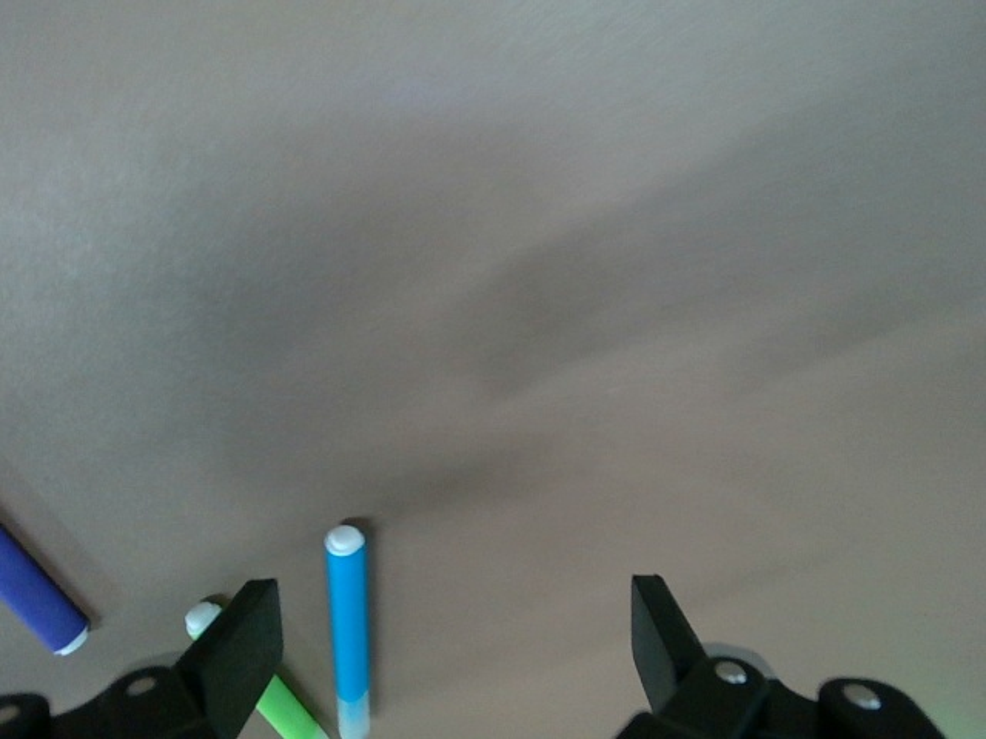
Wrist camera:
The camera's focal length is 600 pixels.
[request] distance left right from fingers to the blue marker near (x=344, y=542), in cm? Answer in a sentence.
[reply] The off-center distance of the blue marker near (x=344, y=542) from the gripper centerline is 5.3 cm left.
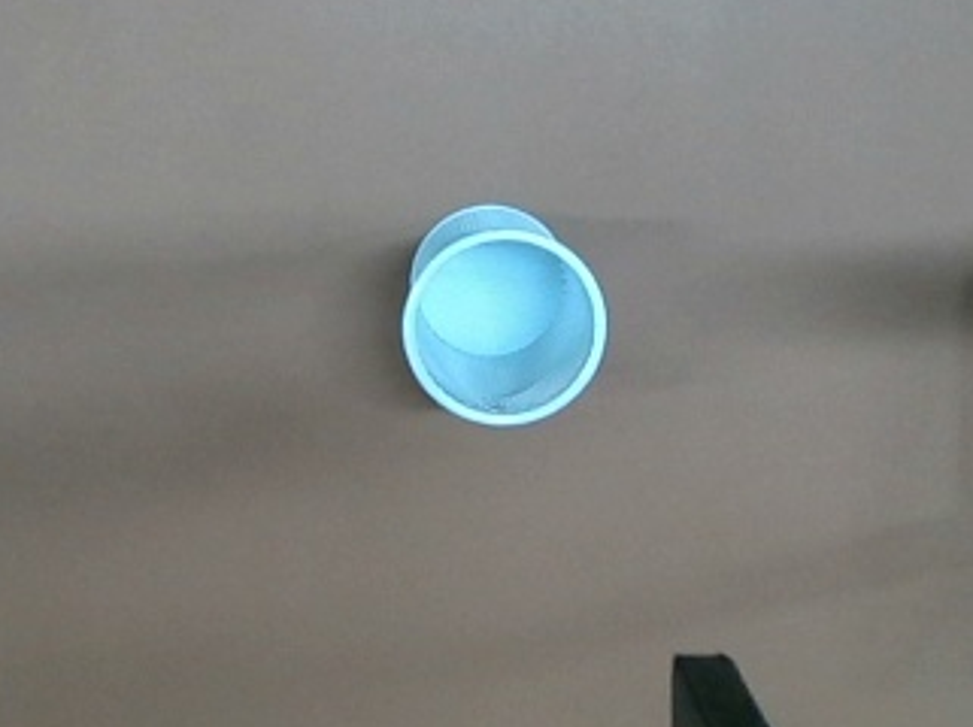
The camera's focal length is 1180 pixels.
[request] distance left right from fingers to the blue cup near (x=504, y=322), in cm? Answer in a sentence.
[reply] The off-center distance of the blue cup near (x=504, y=322) from the gripper centerline is 6.4 cm right.
